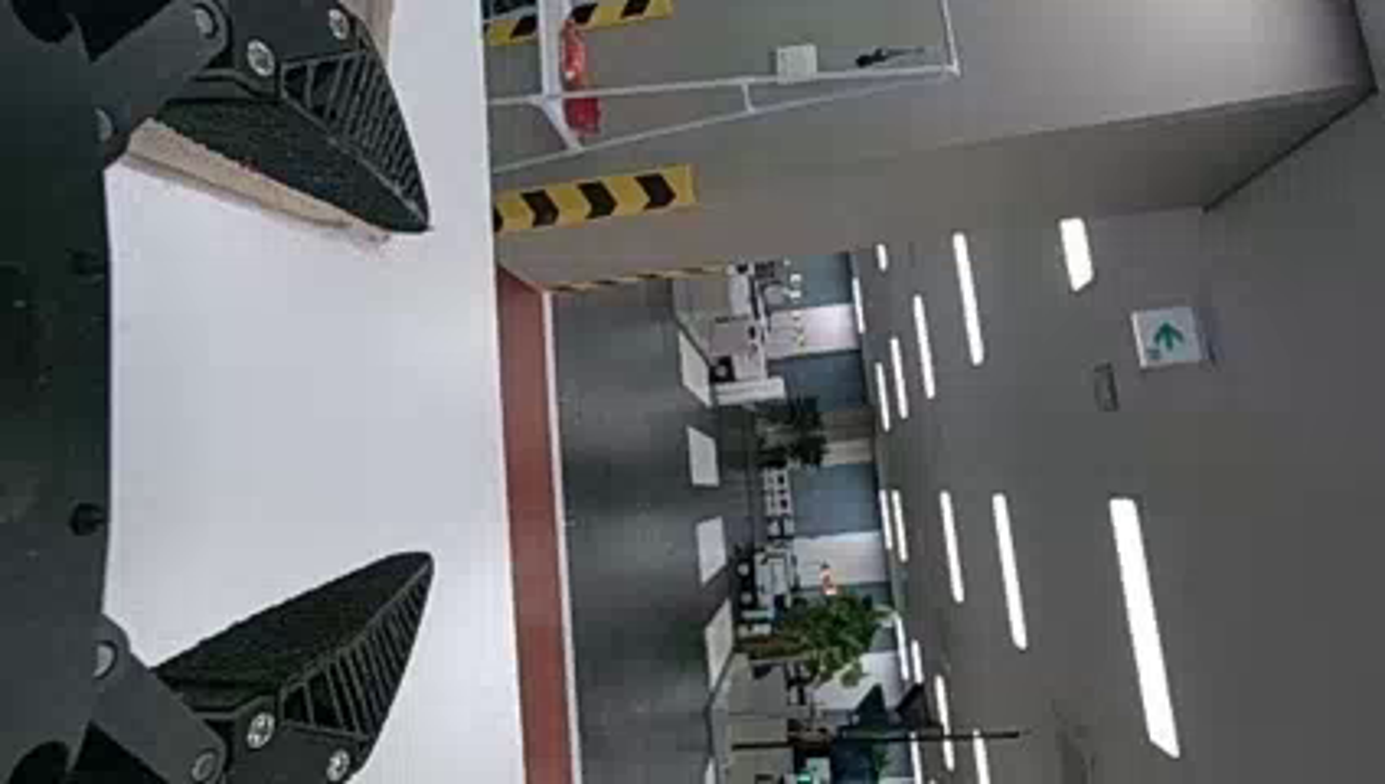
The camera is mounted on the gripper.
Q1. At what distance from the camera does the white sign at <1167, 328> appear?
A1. 278.0 centimeters

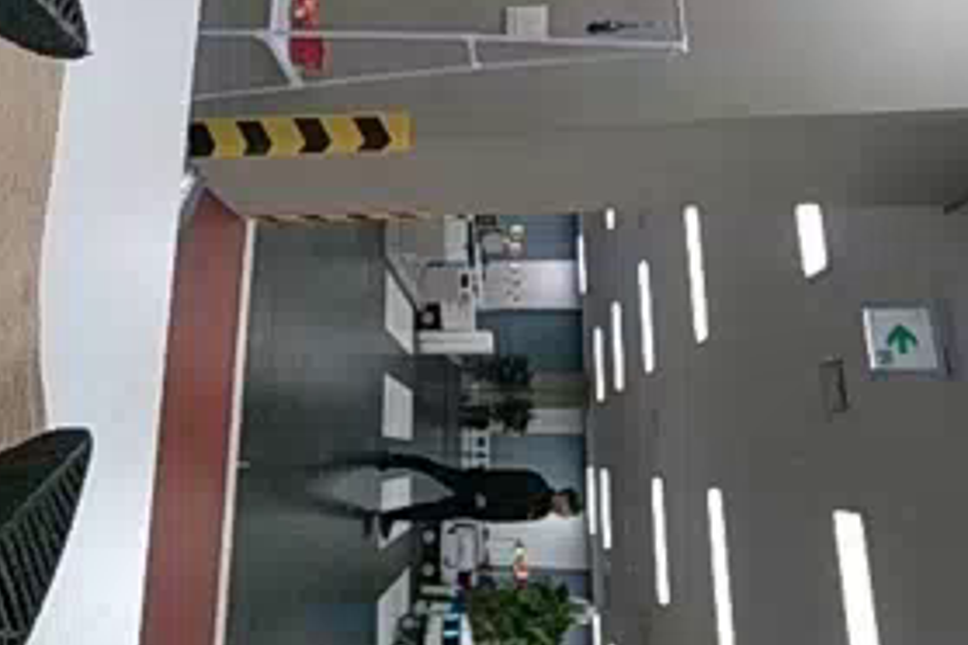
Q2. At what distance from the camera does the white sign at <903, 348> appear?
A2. 273.1 centimeters

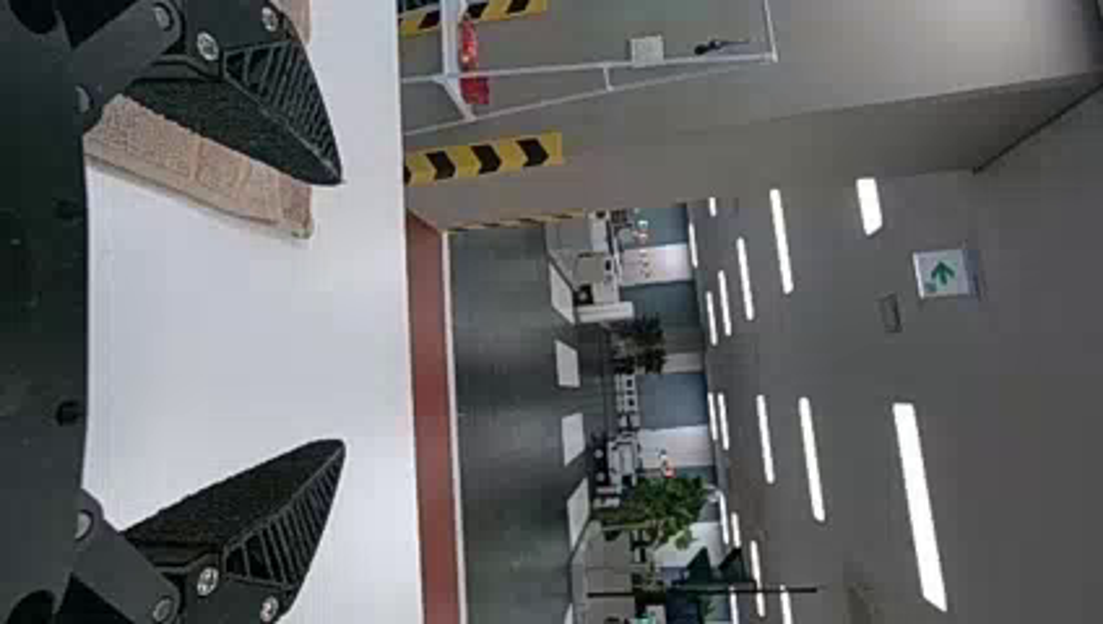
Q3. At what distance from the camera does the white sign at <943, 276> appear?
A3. 274.5 centimeters

